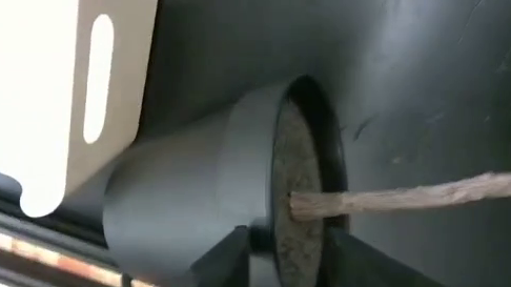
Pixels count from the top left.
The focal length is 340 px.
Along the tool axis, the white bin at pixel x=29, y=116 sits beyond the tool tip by 0.136 meters.
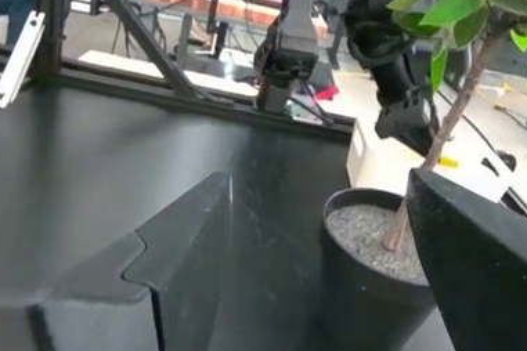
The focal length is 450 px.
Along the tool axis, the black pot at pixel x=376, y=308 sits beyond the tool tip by 0.158 meters.
